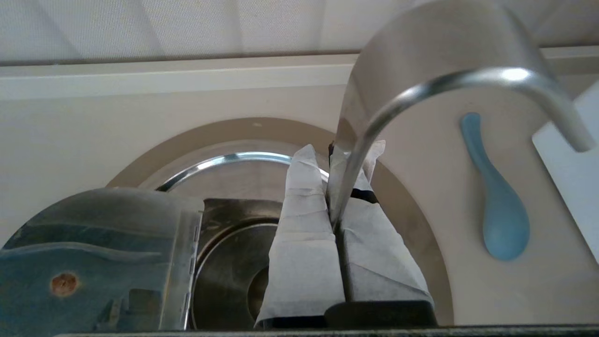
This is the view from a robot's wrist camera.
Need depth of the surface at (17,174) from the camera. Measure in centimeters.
26.9 cm
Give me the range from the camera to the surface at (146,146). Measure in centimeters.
29.0 cm
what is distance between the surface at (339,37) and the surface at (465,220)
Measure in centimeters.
21.9 cm
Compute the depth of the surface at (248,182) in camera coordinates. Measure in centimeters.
28.0 cm
